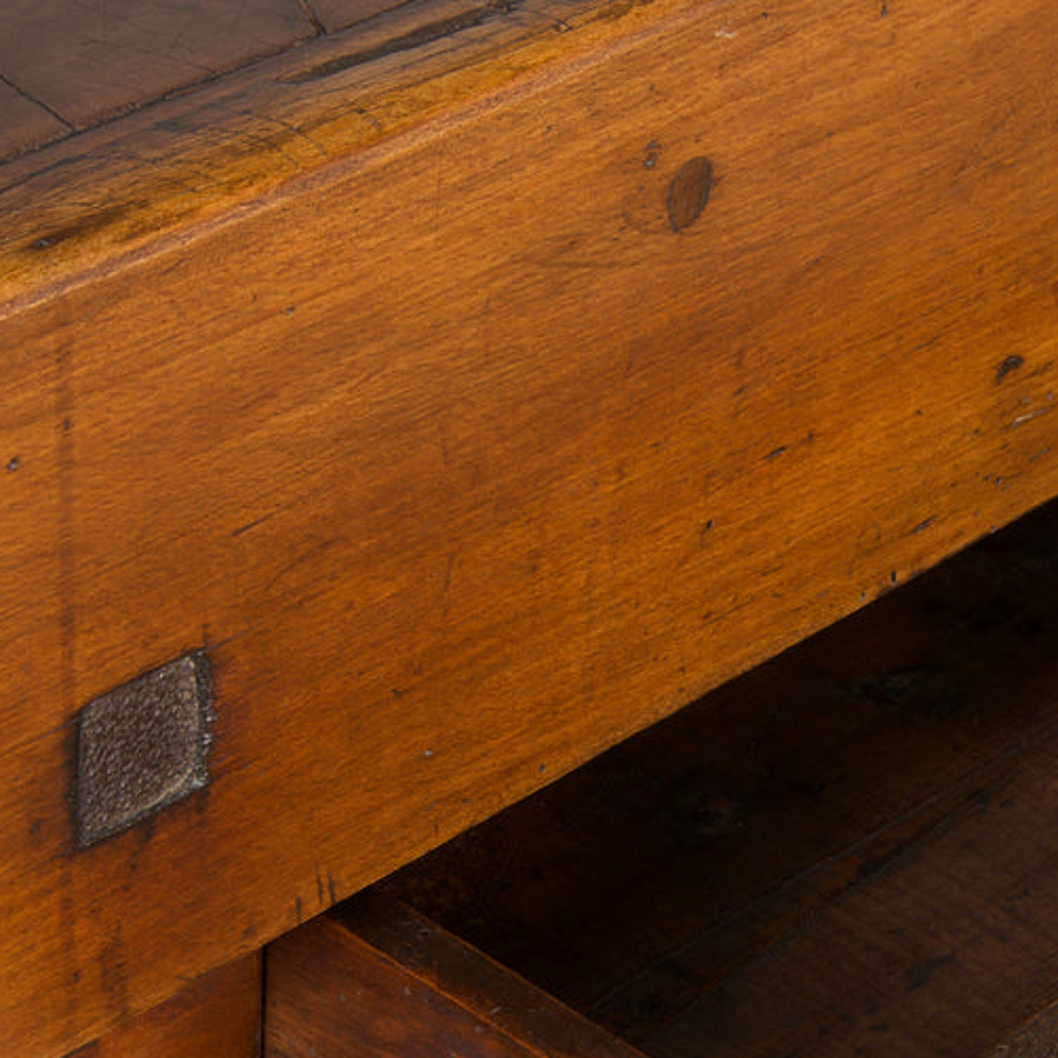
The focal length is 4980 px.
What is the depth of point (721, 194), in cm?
120.7
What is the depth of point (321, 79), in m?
1.136
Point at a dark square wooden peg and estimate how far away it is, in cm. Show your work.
Location: (140, 747)
Edge pixels: (76, 848), (203, 654)
Size in the image = sqrt((203 - 76)**2 + (848 - 654)**2) = 232 px
Real size ~ 5.3 cm
Depth = focal length * real size / size in the image = 4980 * 5.3 / 232 = 113.8 cm
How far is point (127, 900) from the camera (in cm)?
116.7
